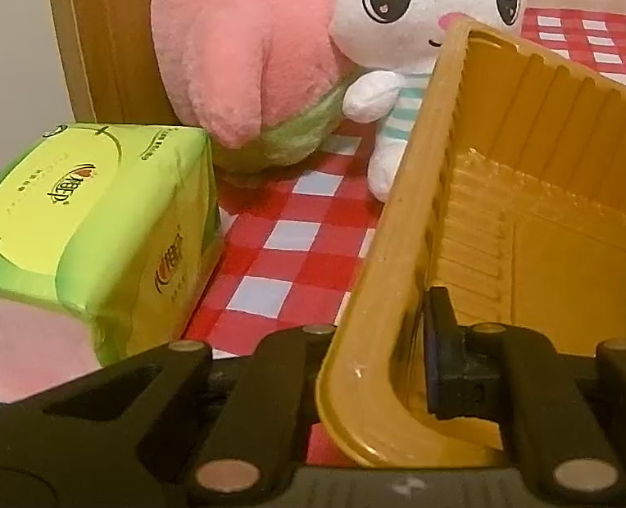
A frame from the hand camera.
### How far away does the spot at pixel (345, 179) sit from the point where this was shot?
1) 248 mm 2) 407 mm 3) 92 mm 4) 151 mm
2

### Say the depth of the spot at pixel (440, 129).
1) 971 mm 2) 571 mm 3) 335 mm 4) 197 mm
4

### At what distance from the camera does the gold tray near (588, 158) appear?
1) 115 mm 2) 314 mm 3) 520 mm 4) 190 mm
2

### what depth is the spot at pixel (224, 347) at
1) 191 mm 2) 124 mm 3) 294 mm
3

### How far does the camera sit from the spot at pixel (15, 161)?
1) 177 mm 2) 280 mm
2

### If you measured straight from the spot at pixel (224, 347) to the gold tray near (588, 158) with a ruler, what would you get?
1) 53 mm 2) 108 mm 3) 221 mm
3

